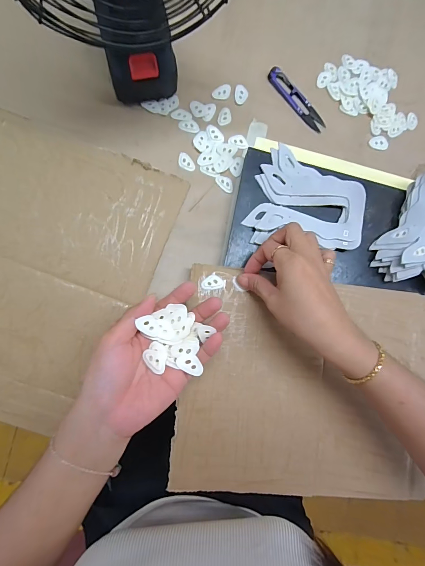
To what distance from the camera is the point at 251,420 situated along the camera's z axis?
0.34 metres

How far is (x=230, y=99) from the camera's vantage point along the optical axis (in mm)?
394

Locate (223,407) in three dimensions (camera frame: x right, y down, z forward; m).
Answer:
(0.013, 0.138, 0.338)

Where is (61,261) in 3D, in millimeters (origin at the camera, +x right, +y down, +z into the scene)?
(-173, -25, 351)

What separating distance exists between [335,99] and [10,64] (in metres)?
0.41

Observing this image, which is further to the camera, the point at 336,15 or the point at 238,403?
the point at 336,15

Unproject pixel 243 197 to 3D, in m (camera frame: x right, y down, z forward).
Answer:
(0.037, -0.103, 0.367)

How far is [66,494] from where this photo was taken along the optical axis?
25.2 centimetres

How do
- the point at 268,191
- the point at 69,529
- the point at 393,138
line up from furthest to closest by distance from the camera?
the point at 393,138, the point at 268,191, the point at 69,529

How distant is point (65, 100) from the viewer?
0.37 metres

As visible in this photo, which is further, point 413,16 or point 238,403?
point 413,16

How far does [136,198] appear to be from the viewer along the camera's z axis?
368 mm

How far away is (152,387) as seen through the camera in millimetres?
271

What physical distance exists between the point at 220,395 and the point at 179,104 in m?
0.36

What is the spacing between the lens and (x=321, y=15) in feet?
1.38

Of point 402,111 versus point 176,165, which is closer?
point 176,165

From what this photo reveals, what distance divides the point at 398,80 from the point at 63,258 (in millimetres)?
507

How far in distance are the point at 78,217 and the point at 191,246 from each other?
0.14 metres

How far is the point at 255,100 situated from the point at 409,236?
25.5 cm

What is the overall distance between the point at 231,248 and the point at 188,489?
266mm

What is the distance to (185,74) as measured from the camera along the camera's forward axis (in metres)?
0.39

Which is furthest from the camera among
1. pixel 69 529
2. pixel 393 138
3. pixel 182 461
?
pixel 393 138

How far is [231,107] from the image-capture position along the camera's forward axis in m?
0.39
